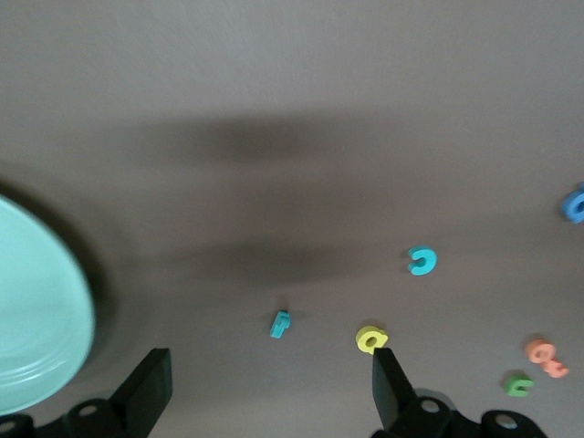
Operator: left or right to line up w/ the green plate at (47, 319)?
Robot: Left.
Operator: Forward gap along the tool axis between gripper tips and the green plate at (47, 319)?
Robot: About 10.1 cm.
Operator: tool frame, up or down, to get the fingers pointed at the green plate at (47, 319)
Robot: Down.
